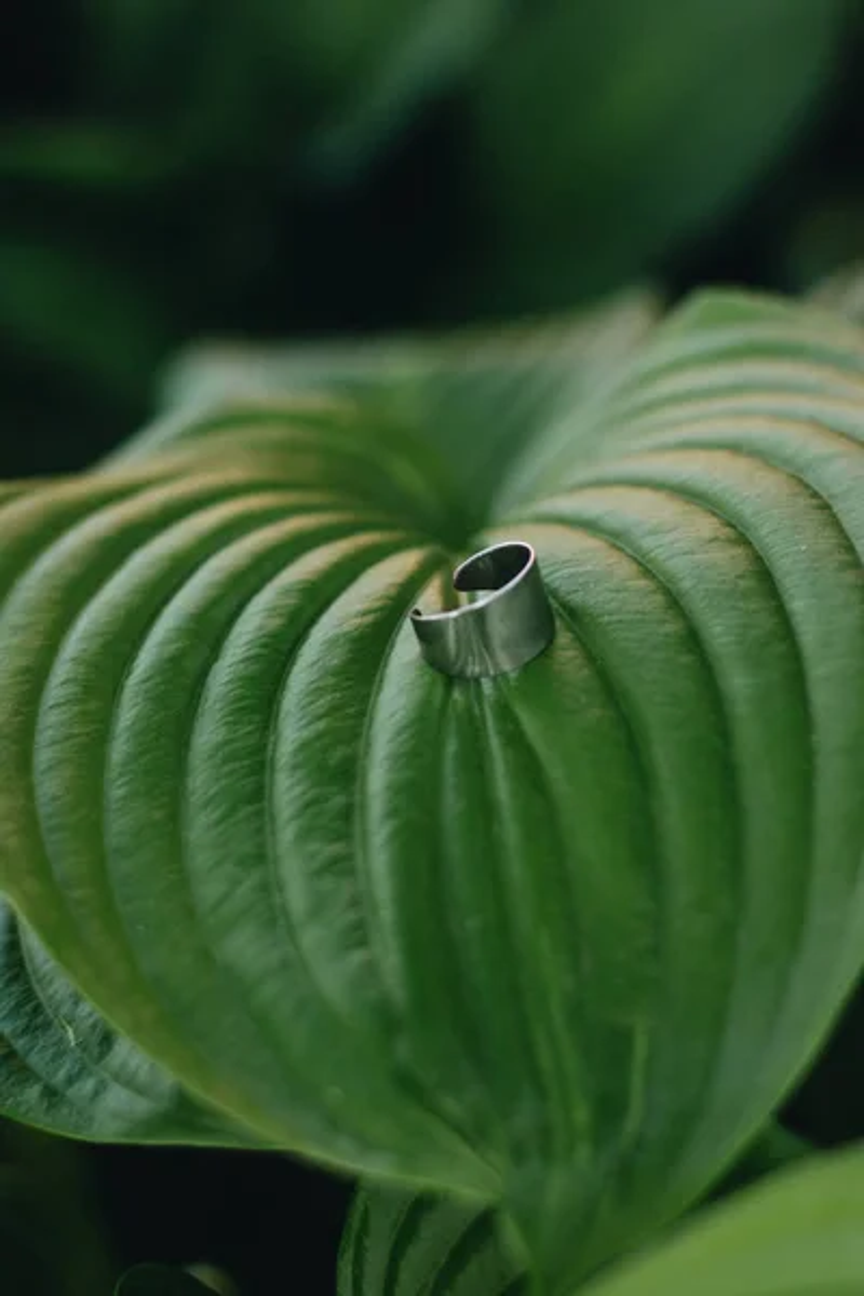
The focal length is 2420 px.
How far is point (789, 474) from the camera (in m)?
0.349
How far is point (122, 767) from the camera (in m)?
0.329
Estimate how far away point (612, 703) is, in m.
0.326
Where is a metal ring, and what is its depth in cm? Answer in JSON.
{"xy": [491, 616], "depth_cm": 32.6}
